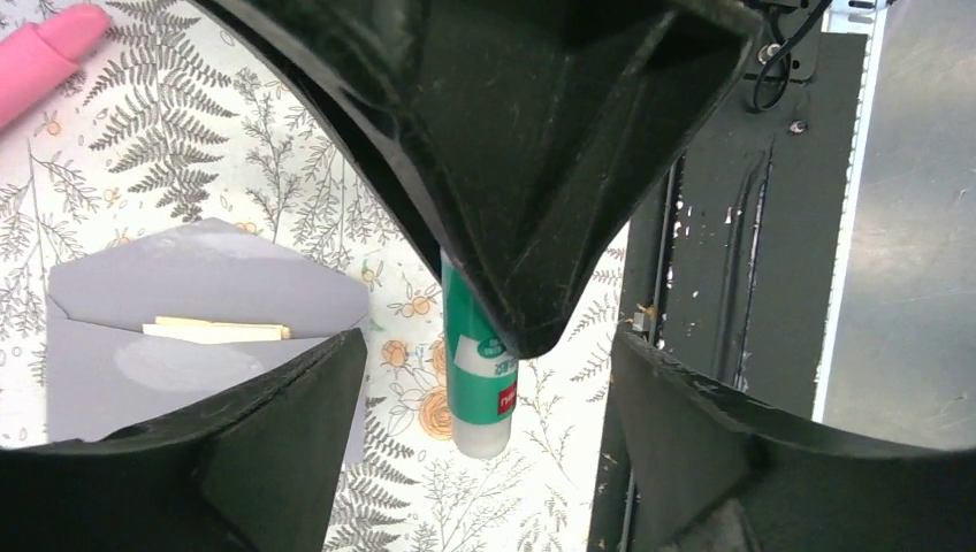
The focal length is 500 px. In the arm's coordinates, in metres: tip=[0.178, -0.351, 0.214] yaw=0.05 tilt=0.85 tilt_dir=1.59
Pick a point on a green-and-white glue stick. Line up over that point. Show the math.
Green-and-white glue stick: pixel (482, 367)
Where the gripper would land: (483, 343)
Gap right in the picture ≈ 0.000 m
Gap up in the picture ≈ -0.001 m
Picture right, in the arm's axes = (cos(yaw), sin(yaw)) = (cos(0.05), sin(0.05)) = (0.999, 0.050)
Picture up, in the arm's axes = (-sin(yaw), cos(yaw)) = (-0.050, 0.999)
Move = gap right × picture right + gap up × picture up = 0.000 × (0.999, 0.050) + (-0.001) × (-0.050, 0.999) = (0.000, -0.001) m
New position = tip + move = (0.178, -0.351) + (0.000, -0.001) = (0.178, -0.352) m
Distance to move = √(0.000² + (-0.001)²) = 0.001 m
Already lined up (within 0.02 m)? 0.001 < 0.02, so yes
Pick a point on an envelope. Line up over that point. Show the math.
Envelope: pixel (201, 270)
Where the gripper would land: (483, 343)
Gap right in the picture ≈ -0.191 m
Gap up in the picture ≈ 0.020 m
Picture right, in the arm's axes = (cos(yaw), sin(yaw)) = (cos(0.05), sin(0.05)) = (0.999, 0.050)
Picture up, in the arm's axes = (-sin(yaw), cos(yaw)) = (-0.050, 0.999)
Move = gap right × picture right + gap up × picture up = -0.191 × (0.999, 0.050) + 0.020 × (-0.050, 0.999) = (-0.192, 0.010) m
New position = tip + move = (0.178, -0.351) + (-0.192, 0.010) = (-0.014, -0.341) m
Distance to move = √((-0.192)² + 0.010²) = 0.192 m
Already lined up (within 0.02 m)? 0.192 ≥ 0.02, so no
